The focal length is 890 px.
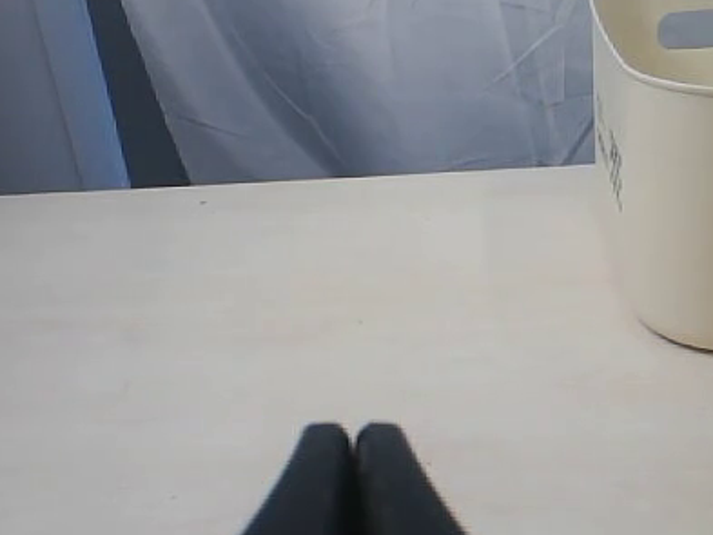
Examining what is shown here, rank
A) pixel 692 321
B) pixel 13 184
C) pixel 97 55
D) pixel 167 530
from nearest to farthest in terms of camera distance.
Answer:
pixel 167 530 → pixel 692 321 → pixel 97 55 → pixel 13 184

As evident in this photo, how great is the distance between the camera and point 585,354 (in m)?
0.472

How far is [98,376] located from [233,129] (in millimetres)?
536

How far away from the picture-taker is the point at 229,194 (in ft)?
2.282

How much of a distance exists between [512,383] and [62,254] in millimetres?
342

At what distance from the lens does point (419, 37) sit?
0.825 metres

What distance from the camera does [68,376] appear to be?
0.496 metres

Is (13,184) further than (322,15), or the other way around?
(13,184)

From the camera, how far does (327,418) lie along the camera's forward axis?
0.445 metres

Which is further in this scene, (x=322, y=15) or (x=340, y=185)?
(x=322, y=15)

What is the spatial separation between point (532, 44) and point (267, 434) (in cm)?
50.5

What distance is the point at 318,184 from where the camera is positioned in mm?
701

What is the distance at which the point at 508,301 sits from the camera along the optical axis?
0.523 meters

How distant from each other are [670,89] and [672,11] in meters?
0.224

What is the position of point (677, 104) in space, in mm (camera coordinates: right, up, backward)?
(142, 72, -396)

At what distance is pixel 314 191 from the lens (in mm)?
688

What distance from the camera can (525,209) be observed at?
62.7cm

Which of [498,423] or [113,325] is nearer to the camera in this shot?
[498,423]

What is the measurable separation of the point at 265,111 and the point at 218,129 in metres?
0.076

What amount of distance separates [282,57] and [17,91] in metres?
0.369

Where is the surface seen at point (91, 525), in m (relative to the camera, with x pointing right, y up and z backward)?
(-0.116, -0.113, -0.395)

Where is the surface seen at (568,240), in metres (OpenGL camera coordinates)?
(0.138, 0.018, -0.581)

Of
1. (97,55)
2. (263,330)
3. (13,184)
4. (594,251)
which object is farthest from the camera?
(13,184)
